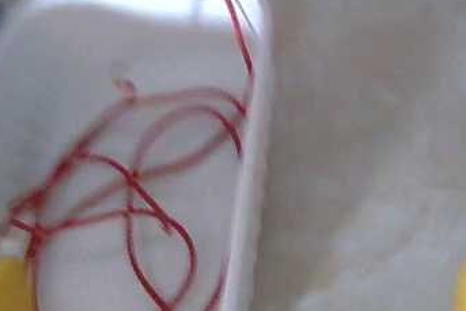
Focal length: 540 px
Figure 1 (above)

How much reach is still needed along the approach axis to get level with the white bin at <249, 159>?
150 millimetres
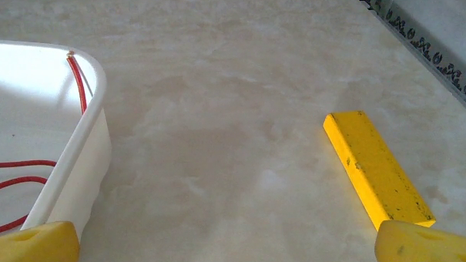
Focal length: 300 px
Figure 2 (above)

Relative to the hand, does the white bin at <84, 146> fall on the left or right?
Left
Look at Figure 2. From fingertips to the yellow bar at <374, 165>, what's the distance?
138 millimetres
